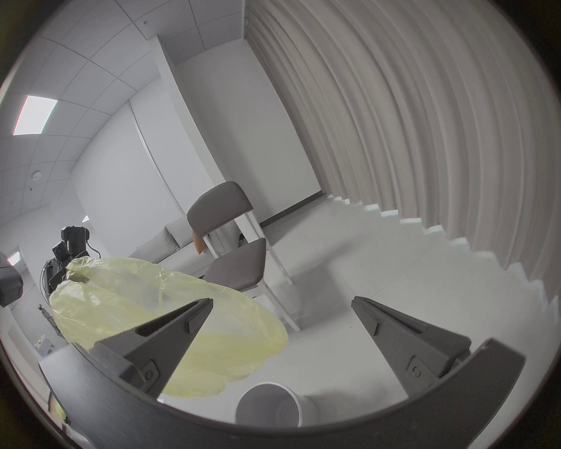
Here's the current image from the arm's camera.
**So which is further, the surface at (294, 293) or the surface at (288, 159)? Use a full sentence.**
Comparing the surface at (288, 159) and the surface at (294, 293), the more distant object is the surface at (288, 159).

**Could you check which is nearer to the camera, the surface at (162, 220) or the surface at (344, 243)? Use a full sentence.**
Between the surface at (162, 220) and the surface at (344, 243), the lens is nearest to the surface at (344, 243).

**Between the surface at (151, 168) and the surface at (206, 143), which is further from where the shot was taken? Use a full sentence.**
Checking the surface at (206, 143) against the surface at (151, 168), the farther from the camera turns out to be the surface at (151, 168).

